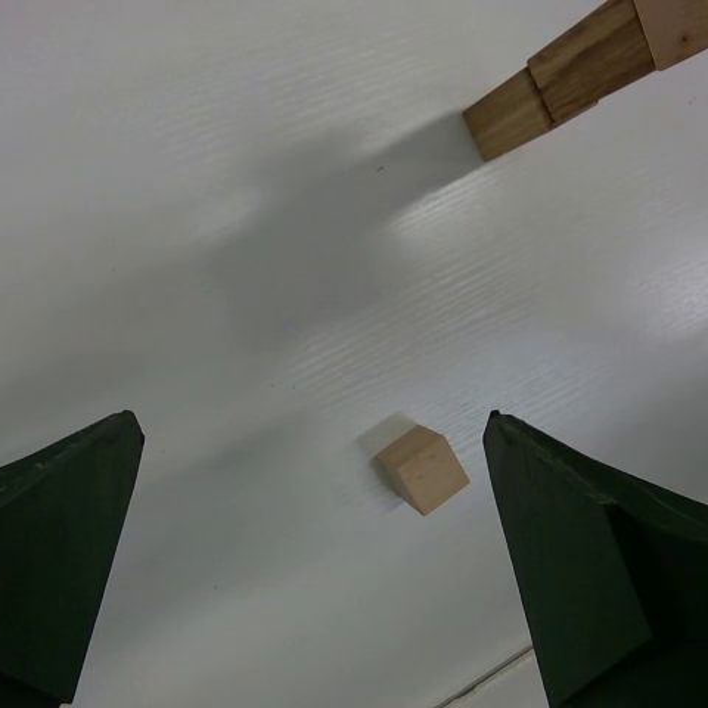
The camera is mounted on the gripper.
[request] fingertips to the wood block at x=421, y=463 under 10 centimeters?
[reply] No
